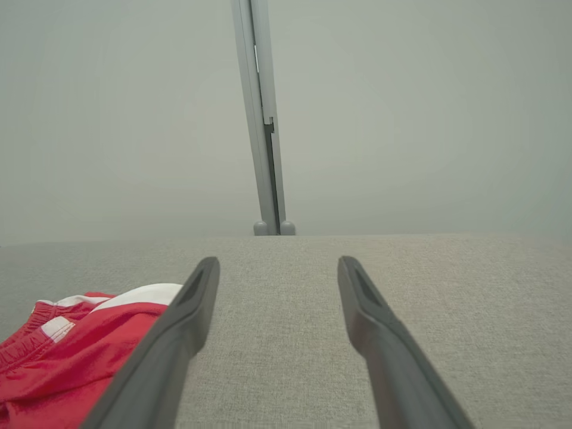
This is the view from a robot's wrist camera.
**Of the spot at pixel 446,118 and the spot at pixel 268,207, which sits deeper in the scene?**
The spot at pixel 268,207

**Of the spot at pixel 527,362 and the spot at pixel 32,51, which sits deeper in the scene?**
The spot at pixel 32,51

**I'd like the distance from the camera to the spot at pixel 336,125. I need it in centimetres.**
68.0 centimeters

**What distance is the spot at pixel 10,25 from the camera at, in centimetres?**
65.8 centimeters

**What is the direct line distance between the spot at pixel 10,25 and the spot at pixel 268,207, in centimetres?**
74.0 centimeters

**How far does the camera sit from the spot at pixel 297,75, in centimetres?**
64.6 centimeters

